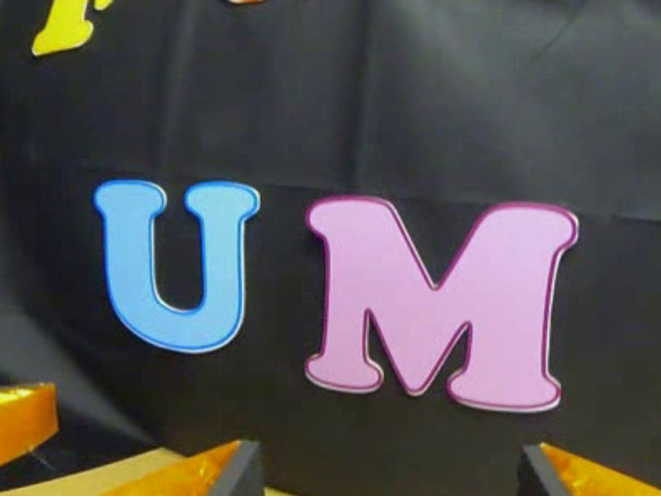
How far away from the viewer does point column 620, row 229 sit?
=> 605 millimetres.
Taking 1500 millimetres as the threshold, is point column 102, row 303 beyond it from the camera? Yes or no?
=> No.
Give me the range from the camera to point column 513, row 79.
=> 651 millimetres.
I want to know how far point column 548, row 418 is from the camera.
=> 660 millimetres.
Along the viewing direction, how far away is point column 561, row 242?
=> 633 millimetres.
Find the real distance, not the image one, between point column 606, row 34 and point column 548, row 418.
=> 603 millimetres.
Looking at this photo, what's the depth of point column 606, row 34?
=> 595 millimetres.
